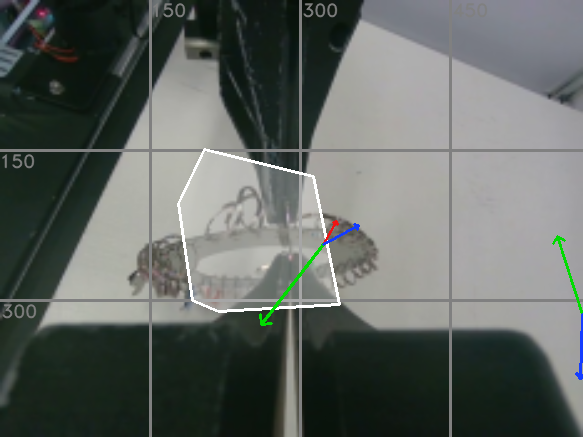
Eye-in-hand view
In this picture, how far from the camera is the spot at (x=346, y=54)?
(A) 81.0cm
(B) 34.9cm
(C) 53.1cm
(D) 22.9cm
(C) 53.1cm
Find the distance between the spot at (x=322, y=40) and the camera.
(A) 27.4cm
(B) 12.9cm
(B) 12.9cm
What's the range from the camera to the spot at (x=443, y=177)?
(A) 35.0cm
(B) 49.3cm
(B) 49.3cm
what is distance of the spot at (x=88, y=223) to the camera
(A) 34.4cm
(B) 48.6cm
(A) 34.4cm
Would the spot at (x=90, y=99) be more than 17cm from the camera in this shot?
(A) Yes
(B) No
(A) Yes
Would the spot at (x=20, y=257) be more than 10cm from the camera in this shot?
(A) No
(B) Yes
(B) Yes
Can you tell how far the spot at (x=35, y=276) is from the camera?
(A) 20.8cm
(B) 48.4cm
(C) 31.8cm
(C) 31.8cm
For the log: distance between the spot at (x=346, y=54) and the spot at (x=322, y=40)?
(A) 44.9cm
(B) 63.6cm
(A) 44.9cm
